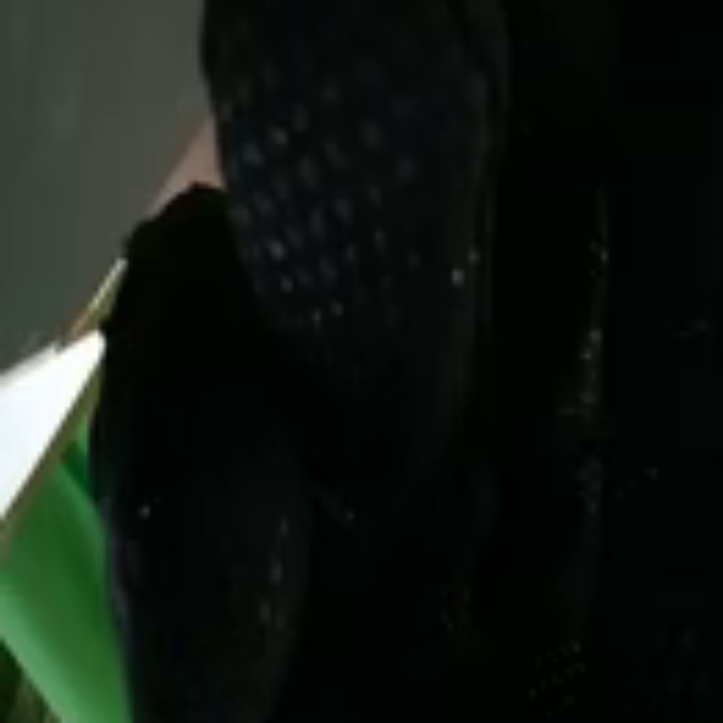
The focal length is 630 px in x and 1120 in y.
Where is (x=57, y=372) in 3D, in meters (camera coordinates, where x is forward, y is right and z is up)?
(0.322, -0.144, -0.002)

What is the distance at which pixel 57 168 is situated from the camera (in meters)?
0.20

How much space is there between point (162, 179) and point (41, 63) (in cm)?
12.9

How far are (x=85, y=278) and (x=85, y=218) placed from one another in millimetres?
41

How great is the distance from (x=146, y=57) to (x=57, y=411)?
0.20 meters

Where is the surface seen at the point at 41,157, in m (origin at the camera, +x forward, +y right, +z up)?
(0.187, -0.089, 0.033)

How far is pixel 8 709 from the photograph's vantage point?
2435 mm

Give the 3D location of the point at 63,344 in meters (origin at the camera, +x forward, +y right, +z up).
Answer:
(0.305, -0.134, 0.005)

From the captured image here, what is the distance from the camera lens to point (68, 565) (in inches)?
51.96

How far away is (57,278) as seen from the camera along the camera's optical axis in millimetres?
249

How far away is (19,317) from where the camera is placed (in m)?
0.24

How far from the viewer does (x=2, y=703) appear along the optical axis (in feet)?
7.98

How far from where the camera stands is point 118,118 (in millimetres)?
215

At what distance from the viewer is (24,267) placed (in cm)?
21.9

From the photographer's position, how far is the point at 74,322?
0.30 m
